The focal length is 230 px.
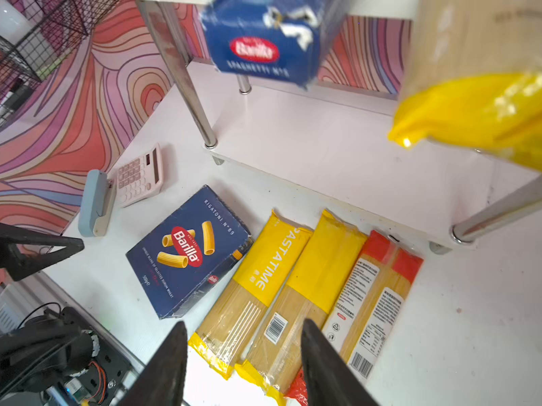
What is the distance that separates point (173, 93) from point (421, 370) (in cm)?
81.5

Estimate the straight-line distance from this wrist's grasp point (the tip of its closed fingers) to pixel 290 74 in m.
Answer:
0.122

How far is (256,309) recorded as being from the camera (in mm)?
390

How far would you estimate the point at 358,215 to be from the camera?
46.9 cm

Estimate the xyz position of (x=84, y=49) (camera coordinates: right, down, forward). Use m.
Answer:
(-0.445, -0.346, 0.484)

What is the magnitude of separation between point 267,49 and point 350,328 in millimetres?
377

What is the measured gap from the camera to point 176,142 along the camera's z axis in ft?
1.926

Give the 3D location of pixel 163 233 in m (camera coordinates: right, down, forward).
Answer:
(-0.203, 0.055, 0.405)

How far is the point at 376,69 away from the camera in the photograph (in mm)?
575

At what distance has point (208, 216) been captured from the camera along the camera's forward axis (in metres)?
0.418

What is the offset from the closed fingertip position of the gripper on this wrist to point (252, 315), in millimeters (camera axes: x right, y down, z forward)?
(-19, 130, 293)

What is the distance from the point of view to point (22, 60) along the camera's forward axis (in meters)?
0.290

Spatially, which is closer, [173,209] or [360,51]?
[173,209]

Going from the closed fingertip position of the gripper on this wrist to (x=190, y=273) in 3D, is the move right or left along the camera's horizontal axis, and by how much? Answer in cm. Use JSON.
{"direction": "left", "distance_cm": 12.5}

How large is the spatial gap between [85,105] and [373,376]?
80.5cm

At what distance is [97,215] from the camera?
1.569 ft

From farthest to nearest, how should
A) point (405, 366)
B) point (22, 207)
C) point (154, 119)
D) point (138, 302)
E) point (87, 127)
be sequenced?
point (154, 119)
point (87, 127)
point (22, 207)
point (138, 302)
point (405, 366)

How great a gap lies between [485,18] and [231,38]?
0.107 meters

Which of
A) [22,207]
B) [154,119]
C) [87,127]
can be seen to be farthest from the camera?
[154,119]

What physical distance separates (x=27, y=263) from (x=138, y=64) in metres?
0.609

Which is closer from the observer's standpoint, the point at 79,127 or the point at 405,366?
the point at 405,366

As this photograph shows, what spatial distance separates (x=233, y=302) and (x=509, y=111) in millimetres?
390

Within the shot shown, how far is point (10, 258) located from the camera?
0.200 m

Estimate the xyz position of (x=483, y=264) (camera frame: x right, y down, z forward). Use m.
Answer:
(0.339, 0.093, 0.422)

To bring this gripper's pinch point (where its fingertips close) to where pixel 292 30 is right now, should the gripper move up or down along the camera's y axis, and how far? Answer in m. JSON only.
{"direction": "up", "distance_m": 0.125}

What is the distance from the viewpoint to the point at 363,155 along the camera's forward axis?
0.446 m

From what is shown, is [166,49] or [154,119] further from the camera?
[154,119]
